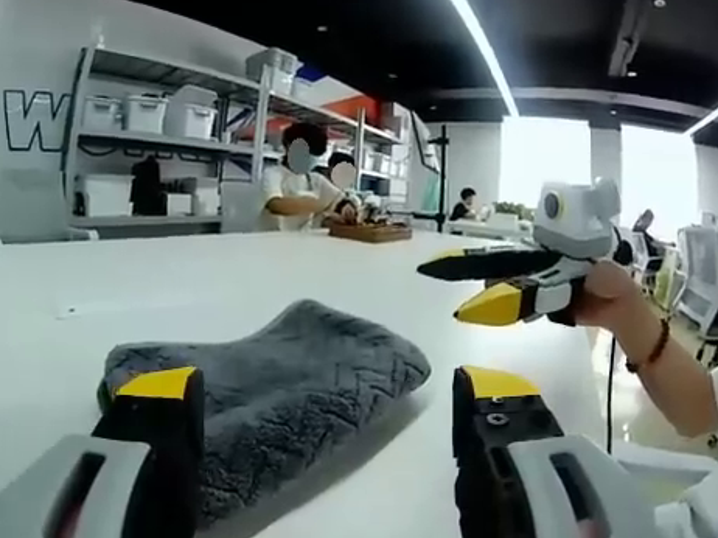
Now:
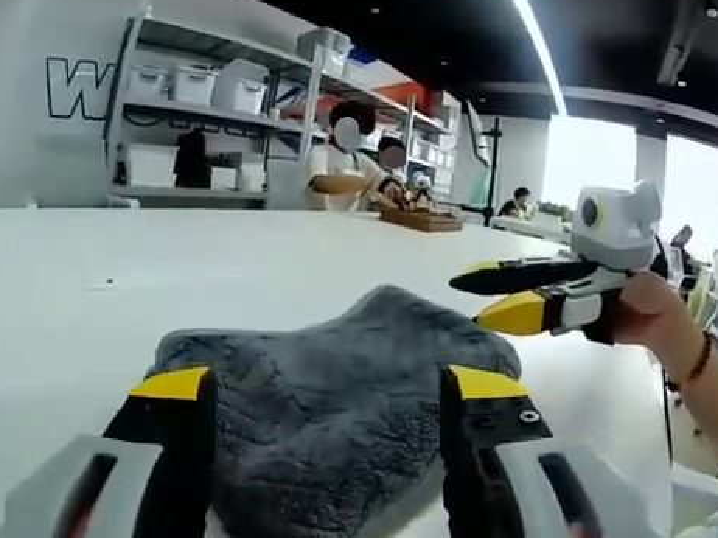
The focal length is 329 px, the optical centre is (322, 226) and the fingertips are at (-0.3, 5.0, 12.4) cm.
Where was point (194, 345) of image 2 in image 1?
[133, 356]
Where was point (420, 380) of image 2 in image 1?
[320, 378]
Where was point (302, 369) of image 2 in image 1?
[221, 372]
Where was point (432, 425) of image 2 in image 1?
[315, 413]
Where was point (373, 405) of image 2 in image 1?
[272, 399]
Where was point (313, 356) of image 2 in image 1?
[229, 362]
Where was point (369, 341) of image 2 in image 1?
[283, 348]
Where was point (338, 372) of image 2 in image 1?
[248, 374]
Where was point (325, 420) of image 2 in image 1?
[231, 412]
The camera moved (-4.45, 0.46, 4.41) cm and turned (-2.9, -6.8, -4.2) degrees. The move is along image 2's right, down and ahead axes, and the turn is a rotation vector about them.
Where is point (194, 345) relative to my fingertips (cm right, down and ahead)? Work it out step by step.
In image 1: (133, 356)
Lens distortion: too large to triangulate
Depth ≈ 18.2 cm
Right of the camera ≈ -7.9 cm
Down from the camera ≈ 7.3 cm
Offset = (right, down, depth) − fingertips = (-7.9, 7.3, 18.2) − (-0.3, 5.0, 12.4) = (-7.6, 2.3, 5.8) cm
Between the fingers? no
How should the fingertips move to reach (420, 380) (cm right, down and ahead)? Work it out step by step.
In image 1: (320, 378)
Lens distortion: too large to triangulate
Depth ≈ 17.7 cm
Right of the camera ≈ 5.9 cm
Down from the camera ≈ 9.3 cm
Offset = (right, down, depth) − fingertips = (5.9, 9.3, 17.7) − (-0.3, 5.0, 12.4) = (6.2, 4.3, 5.3) cm
Between the fingers? no
